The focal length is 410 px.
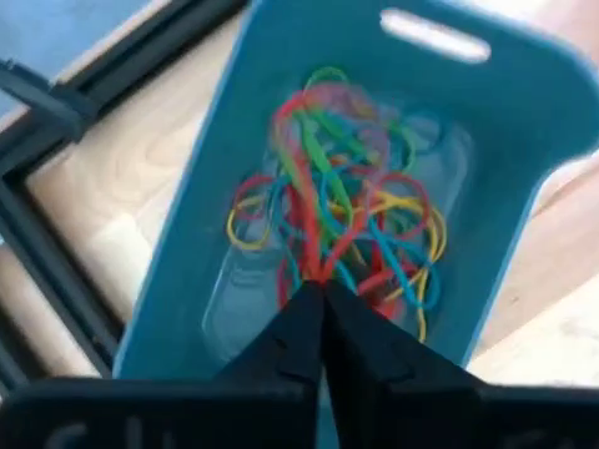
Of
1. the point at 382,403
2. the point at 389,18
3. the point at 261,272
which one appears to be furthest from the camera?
the point at 261,272

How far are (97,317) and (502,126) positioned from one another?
0.763ft

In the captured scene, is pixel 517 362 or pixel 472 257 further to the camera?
pixel 517 362

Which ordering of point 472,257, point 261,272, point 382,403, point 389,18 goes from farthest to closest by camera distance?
1. point 261,272
2. point 472,257
3. point 389,18
4. point 382,403

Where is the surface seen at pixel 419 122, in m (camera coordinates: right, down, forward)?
(0.066, -0.056, 0.228)

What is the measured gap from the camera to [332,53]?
0.205 m

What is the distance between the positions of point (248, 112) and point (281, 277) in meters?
0.091

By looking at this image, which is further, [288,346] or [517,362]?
[517,362]

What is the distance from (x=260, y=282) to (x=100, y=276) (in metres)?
0.095

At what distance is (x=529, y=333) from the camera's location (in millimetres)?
233

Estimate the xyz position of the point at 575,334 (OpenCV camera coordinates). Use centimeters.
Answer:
(15.5, 6.2, 23.4)

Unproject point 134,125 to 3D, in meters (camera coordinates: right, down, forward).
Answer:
(-0.096, -0.058, 0.230)

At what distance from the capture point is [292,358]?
0.211ft

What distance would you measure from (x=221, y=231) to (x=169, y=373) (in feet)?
0.245

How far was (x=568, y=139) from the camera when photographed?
6.66 inches

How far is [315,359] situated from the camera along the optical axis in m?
0.065

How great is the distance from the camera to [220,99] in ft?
0.500

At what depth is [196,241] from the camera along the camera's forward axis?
0.187 m

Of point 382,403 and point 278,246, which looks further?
point 278,246

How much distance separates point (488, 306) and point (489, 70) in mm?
103

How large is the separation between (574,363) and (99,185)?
29.1 centimetres

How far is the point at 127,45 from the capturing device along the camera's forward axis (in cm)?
21.5

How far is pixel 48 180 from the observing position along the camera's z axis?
0.229 m
